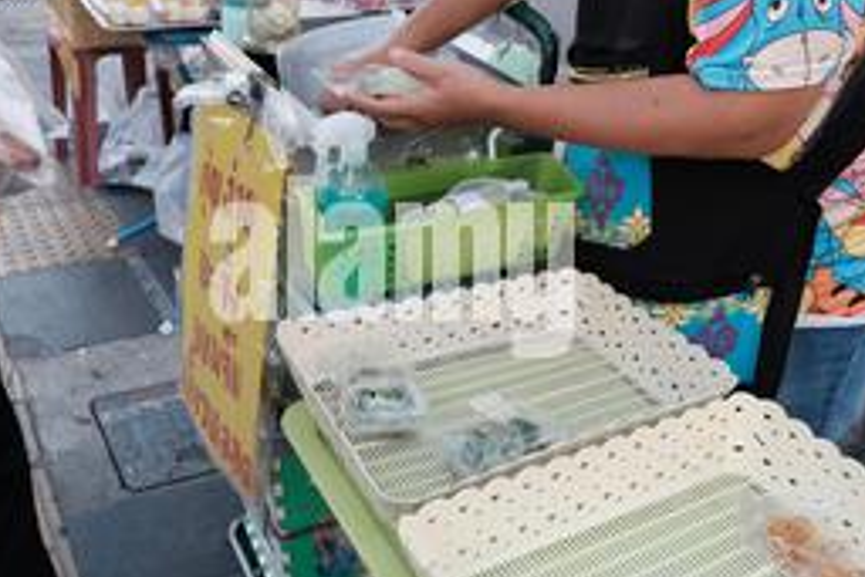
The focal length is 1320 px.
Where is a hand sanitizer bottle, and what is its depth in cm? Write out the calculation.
Position in the image: (349, 173)
Edge pixels: (339, 116), (356, 224)
Apparent size = √((356 - 339)² + (224 - 116)²) = 109 px
Actual size ≈ 11.1 cm
Distance from the camera = focal length × actual size / apparent size = 1320 × 11.1 / 109 = 134.4 cm
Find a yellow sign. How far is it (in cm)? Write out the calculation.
Position in the image: (231, 288)
Edge pixels: (234, 109), (234, 487)
Apparent size = 487 - 109 = 378 px
Actual size ≈ 44.8 cm
Distance from the camera = focal length × actual size / apparent size = 1320 × 44.8 / 378 = 156.4 cm
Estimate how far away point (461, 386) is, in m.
1.283
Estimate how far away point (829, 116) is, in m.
1.225
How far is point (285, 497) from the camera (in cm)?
164.9
